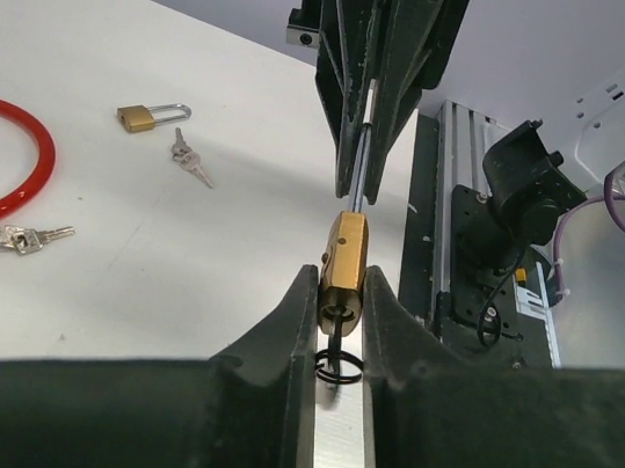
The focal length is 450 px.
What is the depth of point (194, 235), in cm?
39.6
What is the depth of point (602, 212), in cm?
66.0
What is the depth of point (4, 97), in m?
0.43
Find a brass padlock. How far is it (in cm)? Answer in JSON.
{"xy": [136, 118], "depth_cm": 45.1}
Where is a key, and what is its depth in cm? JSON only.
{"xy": [190, 162], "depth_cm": 44.5}
